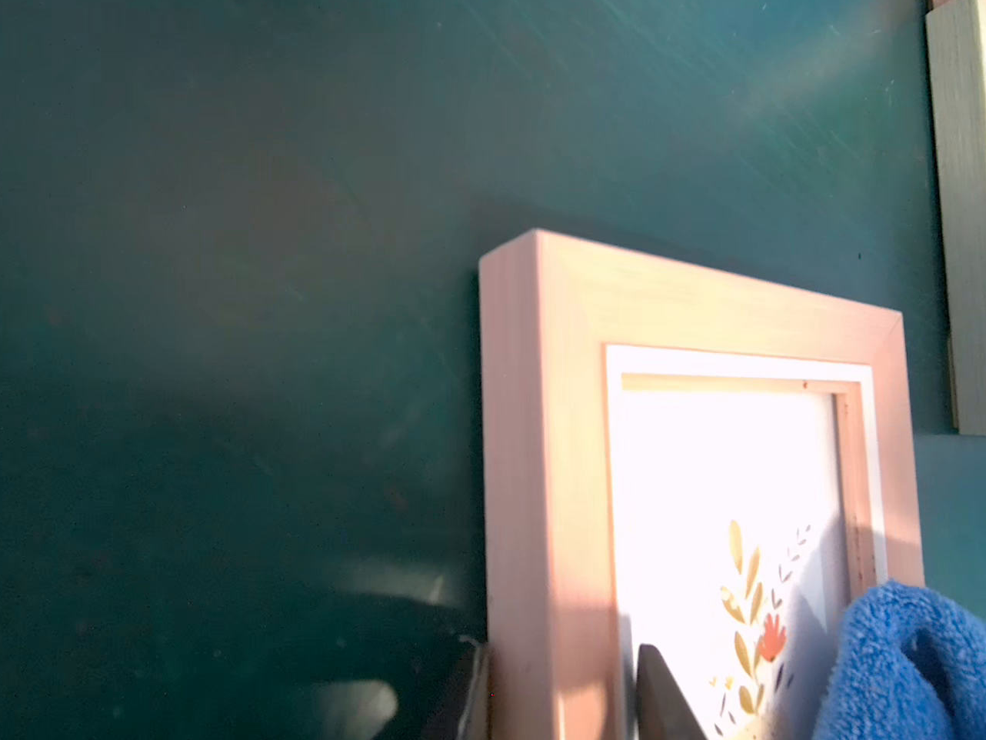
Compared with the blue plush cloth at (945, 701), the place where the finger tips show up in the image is higher.
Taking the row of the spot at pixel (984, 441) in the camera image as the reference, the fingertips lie below it.
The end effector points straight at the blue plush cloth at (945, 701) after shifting 8.6 cm to the right and 3.2 cm down.
